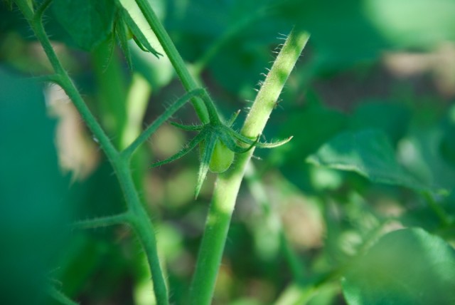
Estimate how far the blurred branch @ (273, 219) lies from the thin stem @ (111, 154) in the physical scene. (in cm) Roughly is fine.
Approx. 12 cm.
Is it the blurred branch @ (273, 219) or the thin stem @ (111, 154) that's farther from the camera?
The blurred branch.
